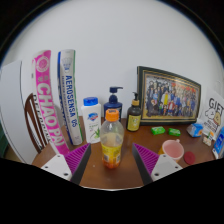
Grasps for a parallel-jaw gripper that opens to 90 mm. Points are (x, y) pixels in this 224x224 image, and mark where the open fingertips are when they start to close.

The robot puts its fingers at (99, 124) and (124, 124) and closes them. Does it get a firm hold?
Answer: Yes

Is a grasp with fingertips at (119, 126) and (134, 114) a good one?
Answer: No

